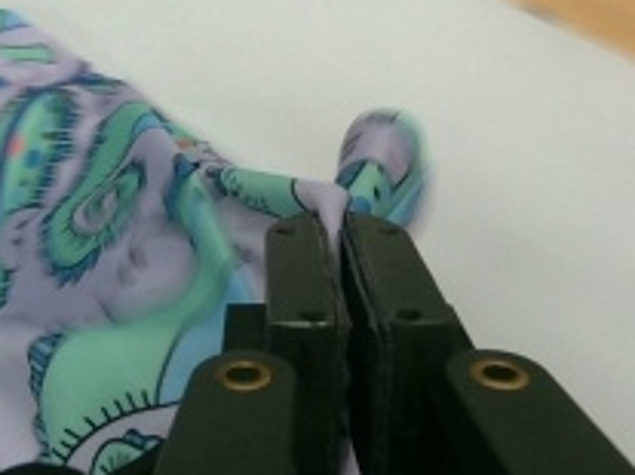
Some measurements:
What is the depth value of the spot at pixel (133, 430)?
I'd say 17.2 centimeters.
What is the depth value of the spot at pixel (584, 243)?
I'd say 25.2 centimeters.
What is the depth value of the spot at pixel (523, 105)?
I'd say 29.1 centimeters.
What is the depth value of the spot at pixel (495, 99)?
I'd say 29.0 centimeters.
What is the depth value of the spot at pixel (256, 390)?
I'd say 7.0 centimeters.
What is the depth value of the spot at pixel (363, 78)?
I'd say 28.6 centimeters.
